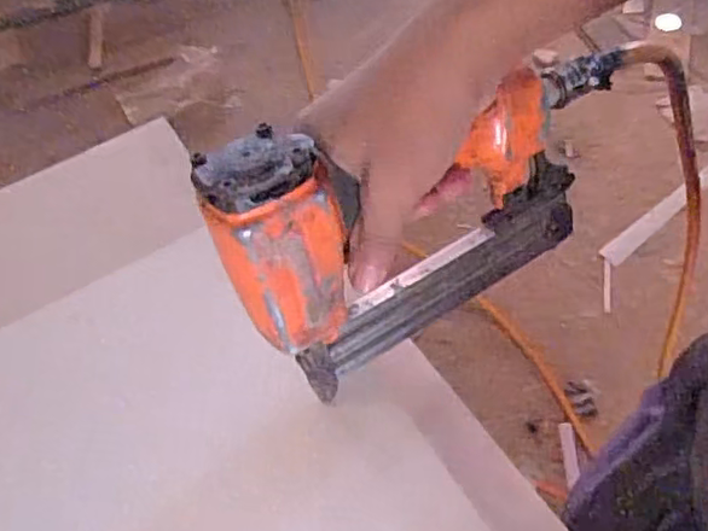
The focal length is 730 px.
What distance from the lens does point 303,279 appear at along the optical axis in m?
0.36

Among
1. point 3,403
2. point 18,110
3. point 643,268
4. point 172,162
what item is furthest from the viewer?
point 18,110

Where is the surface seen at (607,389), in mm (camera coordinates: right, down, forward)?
(468, 229, 1347)

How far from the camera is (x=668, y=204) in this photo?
1.49 metres

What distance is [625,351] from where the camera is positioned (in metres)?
1.38

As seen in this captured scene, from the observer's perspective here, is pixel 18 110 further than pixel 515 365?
Yes

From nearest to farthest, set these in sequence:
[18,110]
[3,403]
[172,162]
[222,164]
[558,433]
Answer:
1. [222,164]
2. [3,403]
3. [172,162]
4. [558,433]
5. [18,110]

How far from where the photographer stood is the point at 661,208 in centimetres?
149.0

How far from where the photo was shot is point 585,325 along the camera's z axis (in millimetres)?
1421

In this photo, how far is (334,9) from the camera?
187.4cm

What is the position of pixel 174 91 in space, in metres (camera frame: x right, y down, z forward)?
(-0.418, -0.407, 1.700)

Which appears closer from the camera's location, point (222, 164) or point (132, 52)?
point (222, 164)

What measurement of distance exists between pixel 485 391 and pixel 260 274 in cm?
108.5

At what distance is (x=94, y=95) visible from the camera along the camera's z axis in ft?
5.46

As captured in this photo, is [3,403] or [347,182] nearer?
[347,182]

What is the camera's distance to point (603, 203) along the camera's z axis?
62.76 inches

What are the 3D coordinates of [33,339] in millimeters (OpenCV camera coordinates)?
(-211, 49, 479)

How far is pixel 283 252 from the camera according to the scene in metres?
0.34

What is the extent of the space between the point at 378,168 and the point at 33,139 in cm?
147.0

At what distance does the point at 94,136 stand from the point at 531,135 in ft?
4.72

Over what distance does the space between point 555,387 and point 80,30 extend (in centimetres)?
131.1

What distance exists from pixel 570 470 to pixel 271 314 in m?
1.05

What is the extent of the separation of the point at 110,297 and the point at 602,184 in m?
1.31
